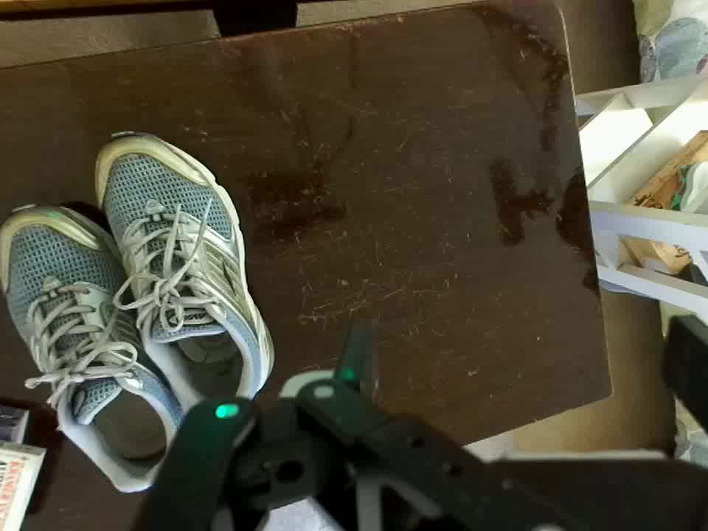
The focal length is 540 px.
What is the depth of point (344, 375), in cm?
12.5
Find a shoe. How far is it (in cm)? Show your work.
Position in the image: (168, 207)
Edges: (126, 281), (244, 250)
Size in pixels = √((244 − 126)² + (281 − 250)²) = 122 px
Actual size ≈ 10.4 cm
Distance = focal length × actual size / size in pixels = 540 × 10.4 / 122 = 46.0 cm
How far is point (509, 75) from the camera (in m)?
0.59
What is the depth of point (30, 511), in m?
0.54
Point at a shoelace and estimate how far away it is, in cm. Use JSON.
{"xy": [161, 299], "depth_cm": 42.5}
